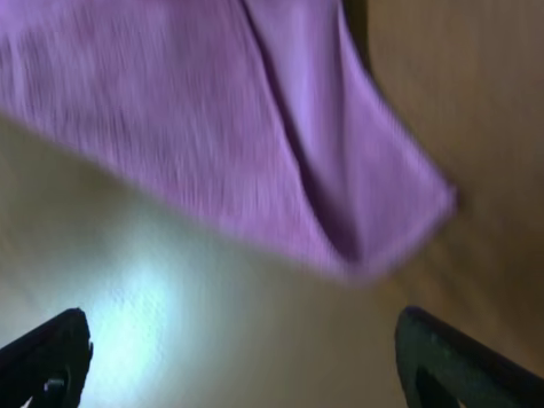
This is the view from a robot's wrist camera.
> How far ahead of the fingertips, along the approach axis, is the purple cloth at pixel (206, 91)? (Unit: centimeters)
16.6
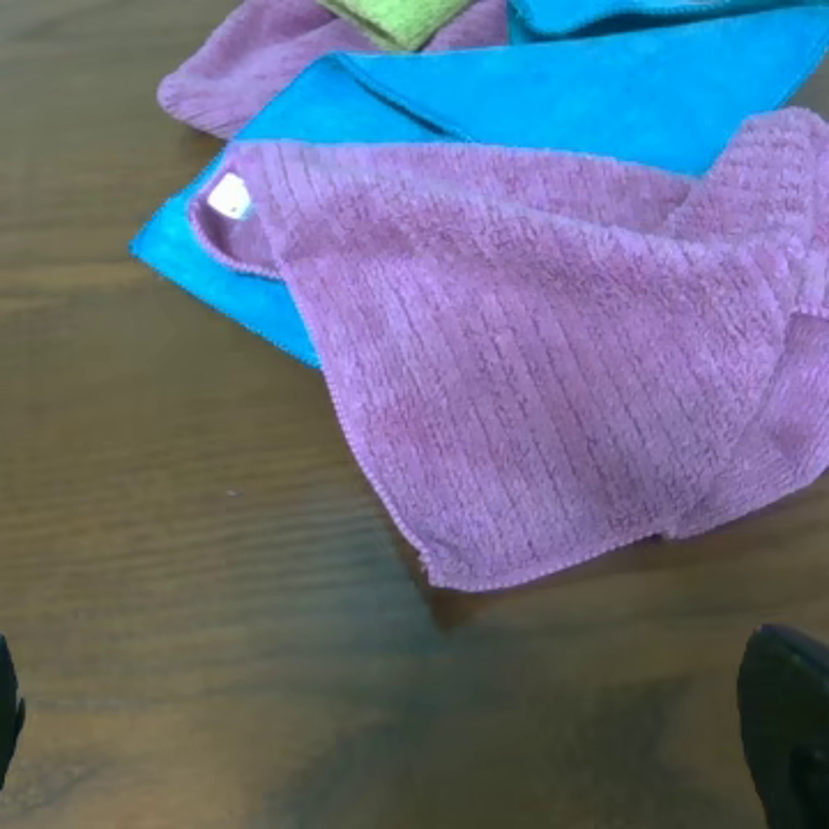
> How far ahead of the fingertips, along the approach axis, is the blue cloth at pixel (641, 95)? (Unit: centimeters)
25.6
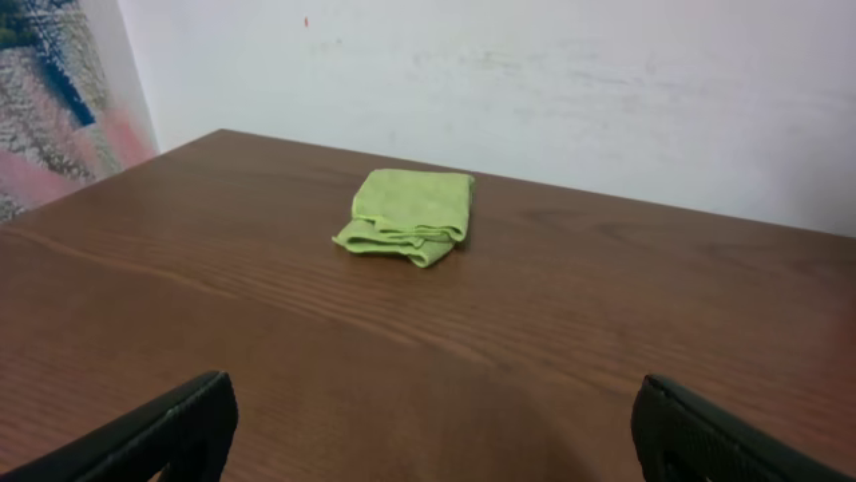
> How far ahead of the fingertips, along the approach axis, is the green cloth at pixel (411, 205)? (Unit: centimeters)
34.9
